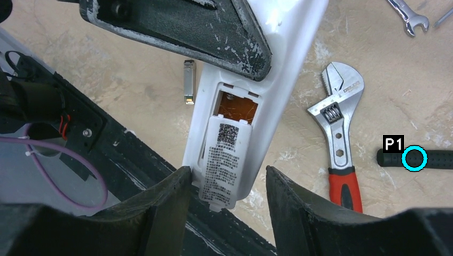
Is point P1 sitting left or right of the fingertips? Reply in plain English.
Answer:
To center on point P1, the arm must translate right.
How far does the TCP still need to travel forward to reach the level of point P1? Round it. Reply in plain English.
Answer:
Depth-wise, along the approach, point P1 lies in front of the fingers by 7cm.
